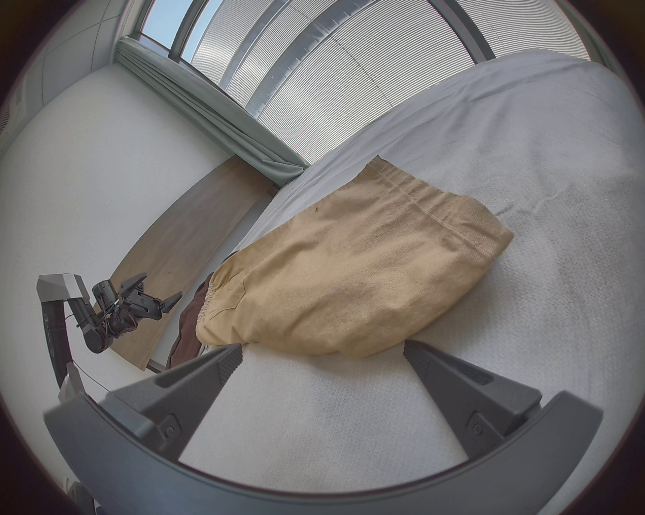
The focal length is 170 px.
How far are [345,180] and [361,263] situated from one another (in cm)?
26.9

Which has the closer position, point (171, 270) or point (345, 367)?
point (345, 367)

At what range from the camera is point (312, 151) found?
1102 millimetres

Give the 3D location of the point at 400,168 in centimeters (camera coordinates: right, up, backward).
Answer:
(10.6, 12.1, -21.2)

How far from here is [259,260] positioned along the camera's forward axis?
32.5 cm

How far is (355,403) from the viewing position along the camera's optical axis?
0.260 ft

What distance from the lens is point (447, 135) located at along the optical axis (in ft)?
0.575

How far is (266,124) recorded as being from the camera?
1.001 m

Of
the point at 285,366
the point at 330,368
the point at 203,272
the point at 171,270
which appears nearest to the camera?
the point at 330,368

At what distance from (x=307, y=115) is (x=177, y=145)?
0.946 meters

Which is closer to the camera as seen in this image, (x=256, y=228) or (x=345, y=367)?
(x=345, y=367)

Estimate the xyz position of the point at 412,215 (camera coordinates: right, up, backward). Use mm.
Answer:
(71, 33, -127)

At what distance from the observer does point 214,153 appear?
1.075 metres

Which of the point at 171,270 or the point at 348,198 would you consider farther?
the point at 171,270

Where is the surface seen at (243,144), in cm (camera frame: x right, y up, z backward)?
(-54.9, 78.8, -101.8)

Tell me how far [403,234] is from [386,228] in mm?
17

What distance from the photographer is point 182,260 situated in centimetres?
79.1

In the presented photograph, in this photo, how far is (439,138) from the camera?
0.187 m

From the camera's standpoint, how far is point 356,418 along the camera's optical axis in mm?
73

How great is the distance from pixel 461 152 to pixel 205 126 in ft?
4.967

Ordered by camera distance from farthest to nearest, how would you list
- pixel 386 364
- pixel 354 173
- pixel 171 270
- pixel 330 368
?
pixel 171 270 → pixel 354 173 → pixel 330 368 → pixel 386 364

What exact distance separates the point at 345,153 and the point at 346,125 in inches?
21.75

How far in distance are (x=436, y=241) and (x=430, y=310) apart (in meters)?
0.046
